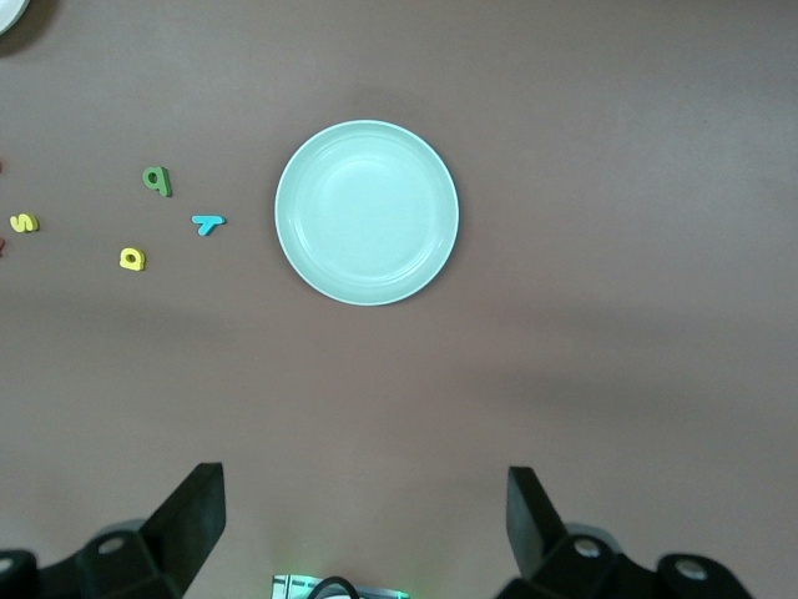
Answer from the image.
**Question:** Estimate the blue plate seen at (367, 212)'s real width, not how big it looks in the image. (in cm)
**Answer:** 19.8 cm

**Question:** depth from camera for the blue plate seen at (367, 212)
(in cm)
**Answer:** 54.1 cm

